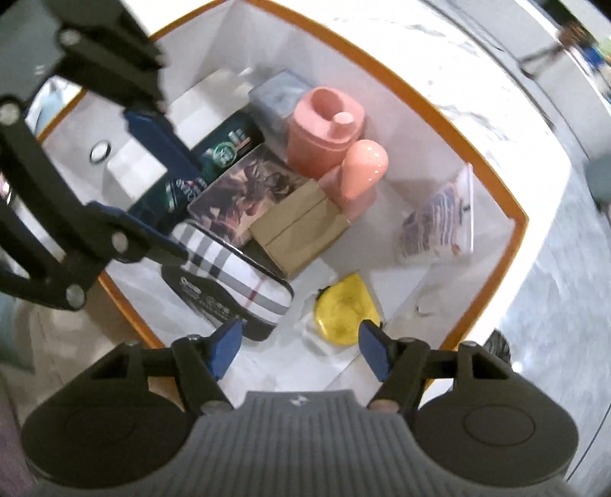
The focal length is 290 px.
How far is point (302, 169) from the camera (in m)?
0.244
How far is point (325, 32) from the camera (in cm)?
15.9
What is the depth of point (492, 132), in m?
0.300
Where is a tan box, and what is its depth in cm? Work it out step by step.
Pixel: (304, 225)
Edge pixels: (267, 254), (331, 201)
Size in pixels = √((331 - 267)² + (254 - 201)²) = 83 px
True size ≈ 5.8 cm
Depth = focal length × true size / size in pixels = 290 × 5.8 / 83 = 20.3 cm
